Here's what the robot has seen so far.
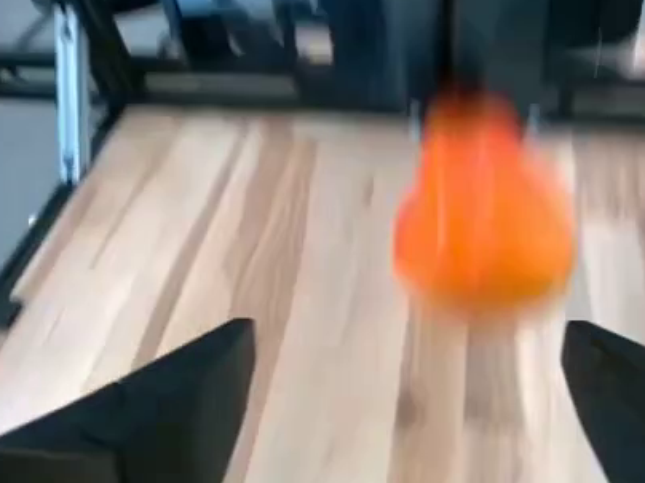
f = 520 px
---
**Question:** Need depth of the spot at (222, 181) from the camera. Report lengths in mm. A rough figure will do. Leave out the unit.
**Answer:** 484

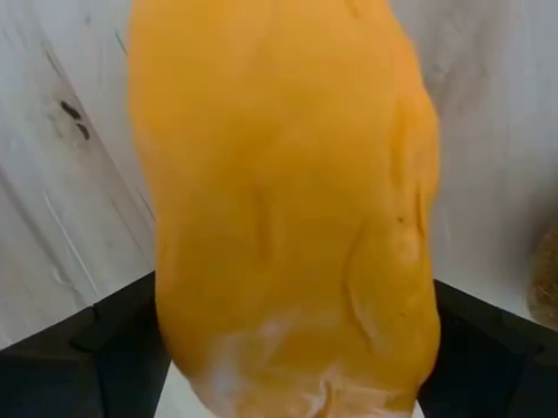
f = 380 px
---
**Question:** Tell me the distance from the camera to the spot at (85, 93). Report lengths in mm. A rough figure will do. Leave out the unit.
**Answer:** 74

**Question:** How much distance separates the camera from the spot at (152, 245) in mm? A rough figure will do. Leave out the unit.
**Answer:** 86

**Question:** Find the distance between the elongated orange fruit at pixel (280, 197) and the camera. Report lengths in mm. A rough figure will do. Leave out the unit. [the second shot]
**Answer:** 61

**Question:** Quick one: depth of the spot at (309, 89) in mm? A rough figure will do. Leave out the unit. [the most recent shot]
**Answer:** 59

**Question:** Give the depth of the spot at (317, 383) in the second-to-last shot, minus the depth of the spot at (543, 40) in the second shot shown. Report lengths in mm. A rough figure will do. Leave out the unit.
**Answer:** 266

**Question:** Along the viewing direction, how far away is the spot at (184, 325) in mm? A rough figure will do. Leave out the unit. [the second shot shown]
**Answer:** 68

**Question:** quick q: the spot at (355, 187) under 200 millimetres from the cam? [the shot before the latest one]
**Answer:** no

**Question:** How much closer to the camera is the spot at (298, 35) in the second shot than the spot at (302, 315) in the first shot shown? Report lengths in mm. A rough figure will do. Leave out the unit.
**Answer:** 329

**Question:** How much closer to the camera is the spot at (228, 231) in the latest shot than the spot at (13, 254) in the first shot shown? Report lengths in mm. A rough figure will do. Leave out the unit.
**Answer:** 393

